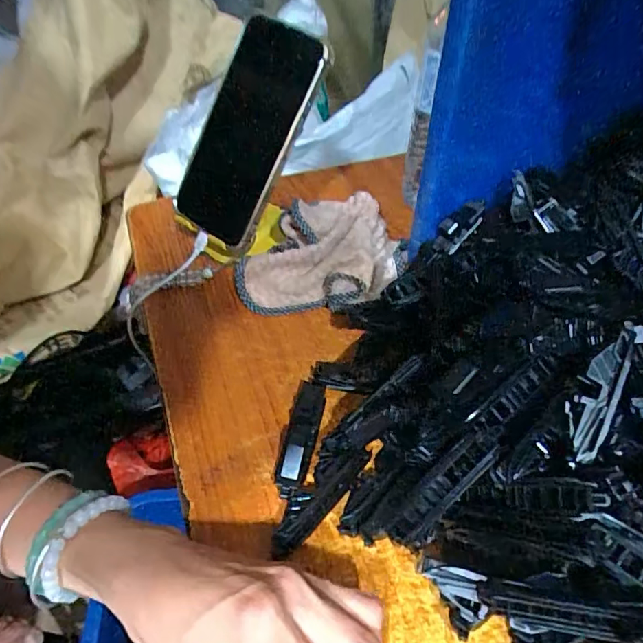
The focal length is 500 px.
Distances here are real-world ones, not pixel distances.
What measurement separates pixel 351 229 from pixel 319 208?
0.039 metres

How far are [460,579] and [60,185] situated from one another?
0.786 m

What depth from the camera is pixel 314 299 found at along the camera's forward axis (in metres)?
0.412

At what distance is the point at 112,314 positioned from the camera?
2.364 feet

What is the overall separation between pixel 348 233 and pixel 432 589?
10.12 inches

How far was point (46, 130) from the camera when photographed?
77.1 cm

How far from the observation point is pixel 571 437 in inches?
10.24

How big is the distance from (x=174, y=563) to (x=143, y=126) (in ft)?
2.613

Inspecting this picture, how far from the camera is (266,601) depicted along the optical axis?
0.682ft

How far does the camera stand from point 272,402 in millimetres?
349

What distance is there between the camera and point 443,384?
0.993 ft

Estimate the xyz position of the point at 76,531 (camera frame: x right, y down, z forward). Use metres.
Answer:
(-0.126, 0.108, 0.257)

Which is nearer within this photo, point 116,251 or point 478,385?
point 478,385

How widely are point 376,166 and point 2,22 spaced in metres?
0.874

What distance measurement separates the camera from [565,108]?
383 millimetres

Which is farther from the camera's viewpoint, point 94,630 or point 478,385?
point 94,630

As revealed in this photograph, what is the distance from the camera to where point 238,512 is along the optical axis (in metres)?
0.296

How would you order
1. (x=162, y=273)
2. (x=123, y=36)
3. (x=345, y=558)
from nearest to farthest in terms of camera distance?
(x=345, y=558) < (x=162, y=273) < (x=123, y=36)

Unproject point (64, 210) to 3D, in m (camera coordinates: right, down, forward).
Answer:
(-0.412, -0.178, 0.803)

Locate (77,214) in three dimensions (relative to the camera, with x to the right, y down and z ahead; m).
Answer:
(-0.389, -0.171, 0.799)

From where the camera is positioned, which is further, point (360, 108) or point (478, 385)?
point (360, 108)

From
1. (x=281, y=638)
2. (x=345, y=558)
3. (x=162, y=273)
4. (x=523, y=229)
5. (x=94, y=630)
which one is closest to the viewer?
(x=281, y=638)

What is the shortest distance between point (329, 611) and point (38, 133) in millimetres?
816
